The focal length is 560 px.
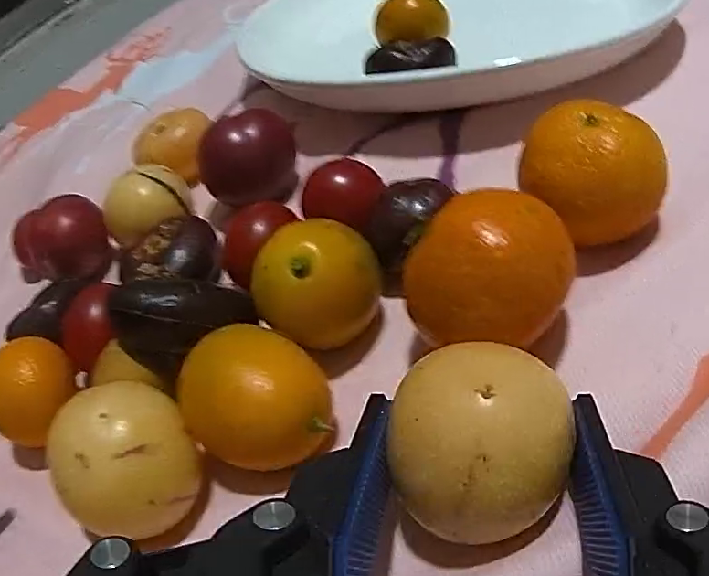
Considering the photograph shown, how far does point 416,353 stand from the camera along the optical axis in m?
0.156

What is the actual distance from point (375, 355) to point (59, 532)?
0.375 feet

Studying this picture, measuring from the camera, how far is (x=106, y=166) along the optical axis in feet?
1.009

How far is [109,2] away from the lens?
125.0cm

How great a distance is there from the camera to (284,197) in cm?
22.7

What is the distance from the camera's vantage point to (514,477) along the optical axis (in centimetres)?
9.6

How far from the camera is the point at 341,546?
3.09 inches

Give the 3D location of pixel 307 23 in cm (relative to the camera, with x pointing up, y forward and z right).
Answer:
(17.2, 34.3, -3.8)

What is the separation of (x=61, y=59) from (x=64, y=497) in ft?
4.675

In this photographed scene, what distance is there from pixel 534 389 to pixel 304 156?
174 millimetres

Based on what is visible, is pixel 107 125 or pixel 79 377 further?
pixel 107 125

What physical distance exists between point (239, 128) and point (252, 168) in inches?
0.71

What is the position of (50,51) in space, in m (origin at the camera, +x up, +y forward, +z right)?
(0.561, 1.177, -0.798)

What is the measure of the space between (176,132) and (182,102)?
0.342ft

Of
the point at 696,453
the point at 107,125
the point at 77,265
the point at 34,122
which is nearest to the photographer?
the point at 696,453

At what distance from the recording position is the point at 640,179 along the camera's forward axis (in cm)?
13.9

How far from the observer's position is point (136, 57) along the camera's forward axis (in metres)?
0.447

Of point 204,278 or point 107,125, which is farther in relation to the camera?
point 107,125

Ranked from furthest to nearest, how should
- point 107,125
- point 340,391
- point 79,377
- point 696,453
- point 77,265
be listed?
point 107,125 → point 77,265 → point 79,377 → point 340,391 → point 696,453

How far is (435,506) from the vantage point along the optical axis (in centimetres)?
10.0

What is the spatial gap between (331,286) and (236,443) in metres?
0.046

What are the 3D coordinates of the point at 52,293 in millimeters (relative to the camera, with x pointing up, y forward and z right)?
(-3, 193, -117)
